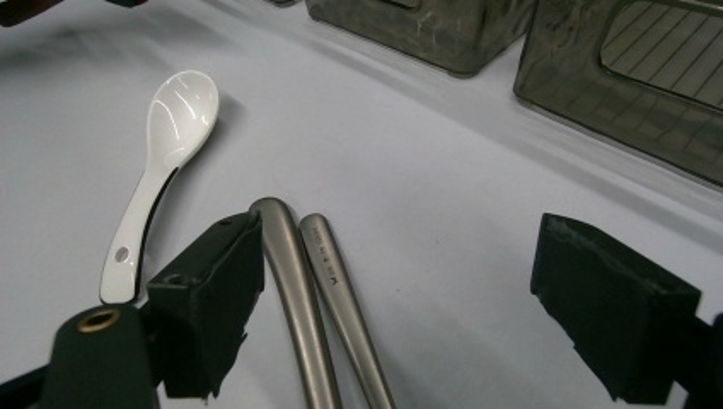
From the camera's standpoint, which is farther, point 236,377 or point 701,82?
point 701,82

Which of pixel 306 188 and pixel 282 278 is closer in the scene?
pixel 282 278

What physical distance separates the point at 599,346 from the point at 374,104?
16.6 cm

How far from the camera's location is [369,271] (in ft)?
0.480

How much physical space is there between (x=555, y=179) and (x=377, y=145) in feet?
0.274

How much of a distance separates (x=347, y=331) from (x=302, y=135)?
11.3cm

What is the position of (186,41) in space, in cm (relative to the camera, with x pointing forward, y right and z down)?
(28.8, -13.6, -12.9)

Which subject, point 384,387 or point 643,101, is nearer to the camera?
point 384,387

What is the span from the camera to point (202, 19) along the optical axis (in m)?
0.308

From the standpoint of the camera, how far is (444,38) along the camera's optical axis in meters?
0.203

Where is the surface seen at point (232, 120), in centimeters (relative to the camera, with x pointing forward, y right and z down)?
(21.8, -7.5, -5.1)

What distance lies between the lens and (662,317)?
0.060m

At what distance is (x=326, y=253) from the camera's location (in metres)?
0.151

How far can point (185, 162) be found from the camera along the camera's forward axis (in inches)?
7.32

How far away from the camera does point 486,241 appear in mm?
148

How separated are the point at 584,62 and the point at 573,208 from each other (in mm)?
62

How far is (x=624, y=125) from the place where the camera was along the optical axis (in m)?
0.159

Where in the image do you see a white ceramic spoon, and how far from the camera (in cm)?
(162, 161), 18.4 cm
